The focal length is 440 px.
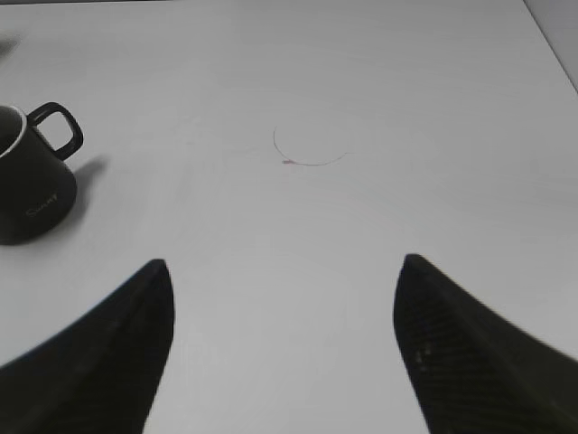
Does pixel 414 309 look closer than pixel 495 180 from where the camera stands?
Yes

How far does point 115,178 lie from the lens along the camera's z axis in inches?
16.81

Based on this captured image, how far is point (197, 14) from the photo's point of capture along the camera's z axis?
0.606 meters

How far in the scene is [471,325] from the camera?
85 mm

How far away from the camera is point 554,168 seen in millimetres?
413

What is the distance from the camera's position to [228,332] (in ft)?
1.084

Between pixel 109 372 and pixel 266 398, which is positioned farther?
pixel 266 398

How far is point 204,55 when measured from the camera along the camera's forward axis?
1.793 ft

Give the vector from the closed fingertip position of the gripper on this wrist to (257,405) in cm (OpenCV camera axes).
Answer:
(-2.1, 11.2, 17.8)

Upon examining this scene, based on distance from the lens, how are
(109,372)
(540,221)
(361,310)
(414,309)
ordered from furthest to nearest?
(540,221)
(361,310)
(414,309)
(109,372)

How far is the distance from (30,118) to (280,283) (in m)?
0.241

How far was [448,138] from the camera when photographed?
44.2cm

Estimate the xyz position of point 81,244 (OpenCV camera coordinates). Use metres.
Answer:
(-0.179, 0.038, 0.382)

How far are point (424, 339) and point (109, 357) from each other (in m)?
0.067

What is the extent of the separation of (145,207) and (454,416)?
358 millimetres

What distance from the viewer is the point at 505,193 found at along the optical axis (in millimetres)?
398

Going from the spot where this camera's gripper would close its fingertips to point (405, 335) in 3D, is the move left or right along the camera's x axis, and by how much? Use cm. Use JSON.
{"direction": "right", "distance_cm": 3.0}

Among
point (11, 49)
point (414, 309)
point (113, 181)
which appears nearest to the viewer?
point (414, 309)

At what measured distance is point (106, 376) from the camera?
0.257ft

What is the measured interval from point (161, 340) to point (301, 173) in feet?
1.055

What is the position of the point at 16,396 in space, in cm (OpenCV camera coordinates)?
(-3.9, 2.8, 6.3)

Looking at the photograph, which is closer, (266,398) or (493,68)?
(266,398)

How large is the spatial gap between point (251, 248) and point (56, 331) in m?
0.159

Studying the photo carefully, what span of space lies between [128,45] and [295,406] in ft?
1.560

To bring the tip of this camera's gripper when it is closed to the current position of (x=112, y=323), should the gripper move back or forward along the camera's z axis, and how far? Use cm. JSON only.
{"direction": "back", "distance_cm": 3.6}

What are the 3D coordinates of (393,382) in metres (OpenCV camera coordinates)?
(0.070, 0.125, 0.305)

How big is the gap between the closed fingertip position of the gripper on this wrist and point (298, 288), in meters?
0.233
